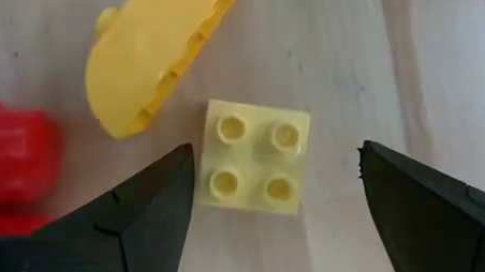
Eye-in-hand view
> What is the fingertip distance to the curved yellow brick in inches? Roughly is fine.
2
